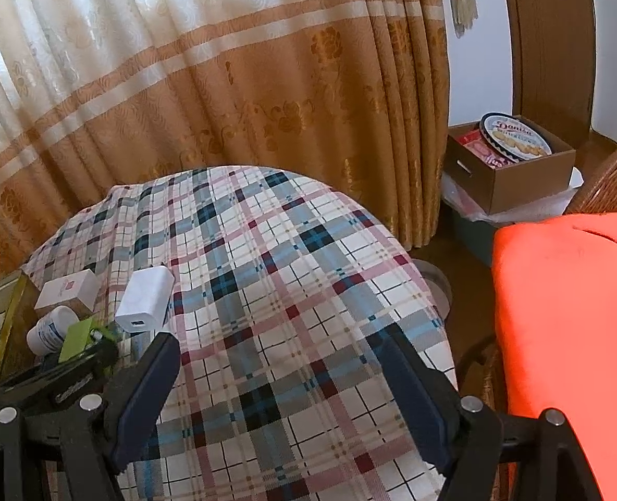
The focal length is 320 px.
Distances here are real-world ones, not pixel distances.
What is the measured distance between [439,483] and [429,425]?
0.076m

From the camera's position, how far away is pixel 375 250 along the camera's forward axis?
225mm

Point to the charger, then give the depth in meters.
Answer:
[144,298], 0.224 meters

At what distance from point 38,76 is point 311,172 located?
0.648 metres

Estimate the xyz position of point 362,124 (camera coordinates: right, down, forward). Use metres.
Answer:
(0.130, -0.293, 0.700)

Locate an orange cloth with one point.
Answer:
[589, 336]

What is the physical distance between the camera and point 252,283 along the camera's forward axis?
0.237m

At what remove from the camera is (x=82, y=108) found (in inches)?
16.98

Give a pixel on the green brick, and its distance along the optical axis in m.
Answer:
[78, 341], 0.185 m

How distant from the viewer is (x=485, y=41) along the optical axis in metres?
0.760

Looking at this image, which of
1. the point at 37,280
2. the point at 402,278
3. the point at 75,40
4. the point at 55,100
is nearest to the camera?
the point at 402,278

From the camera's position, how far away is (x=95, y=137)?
0.472 meters

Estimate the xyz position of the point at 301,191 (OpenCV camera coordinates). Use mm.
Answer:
(-6, -56, 302)

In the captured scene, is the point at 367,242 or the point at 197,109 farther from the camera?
the point at 197,109

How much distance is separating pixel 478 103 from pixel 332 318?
1049 mm

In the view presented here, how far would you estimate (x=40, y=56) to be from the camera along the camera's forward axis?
33.8 centimetres

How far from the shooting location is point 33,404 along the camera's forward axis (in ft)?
0.285

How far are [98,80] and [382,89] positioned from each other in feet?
1.851

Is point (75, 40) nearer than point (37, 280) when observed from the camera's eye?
No

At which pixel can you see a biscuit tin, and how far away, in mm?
(516, 137), 770 mm

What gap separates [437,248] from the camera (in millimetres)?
972
